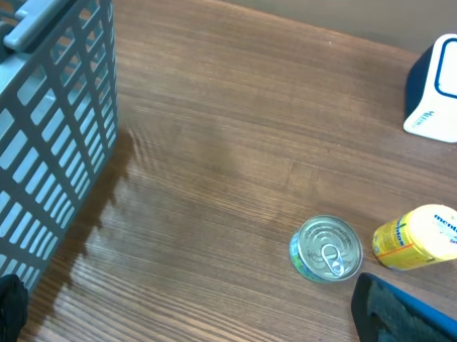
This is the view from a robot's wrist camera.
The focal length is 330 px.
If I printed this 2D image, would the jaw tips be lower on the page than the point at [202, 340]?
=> no
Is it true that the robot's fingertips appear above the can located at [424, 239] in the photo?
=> no
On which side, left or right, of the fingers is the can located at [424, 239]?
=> right
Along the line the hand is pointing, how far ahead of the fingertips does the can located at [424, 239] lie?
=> about 7.6 inches
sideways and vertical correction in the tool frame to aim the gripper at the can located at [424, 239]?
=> right by 9.2 inches, then down by 5.0 inches
